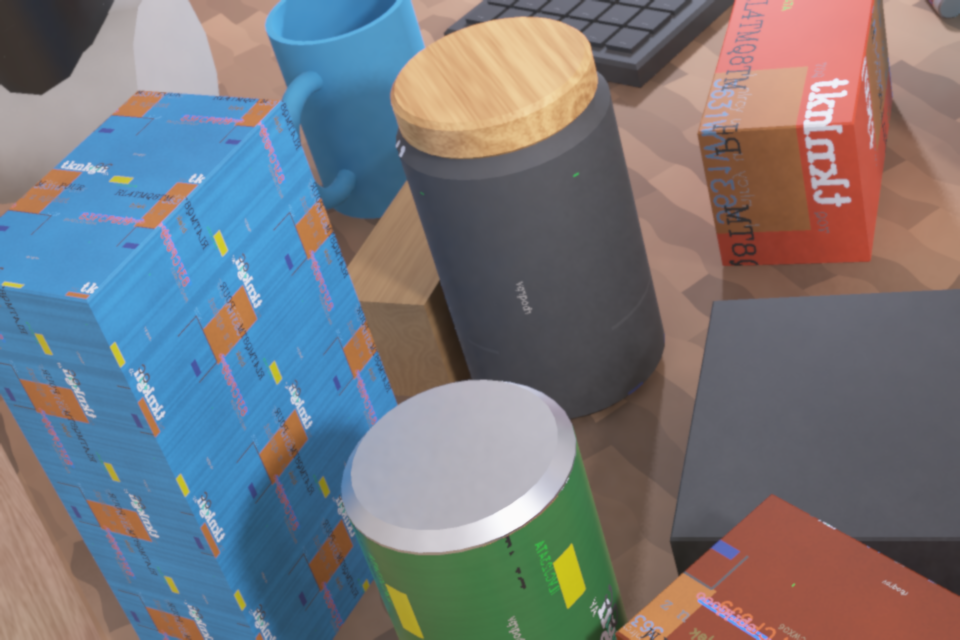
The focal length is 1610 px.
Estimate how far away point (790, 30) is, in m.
0.675
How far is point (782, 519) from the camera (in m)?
0.452
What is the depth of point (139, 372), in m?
0.461
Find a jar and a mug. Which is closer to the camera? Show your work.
Jar: at (530, 211), depth ~ 55.6 cm
Mug: at (346, 92), depth ~ 72.4 cm
Comparison: 55.6 < 72.4
Closer to the camera: jar
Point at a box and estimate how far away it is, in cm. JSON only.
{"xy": [798, 131], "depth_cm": 62.0}
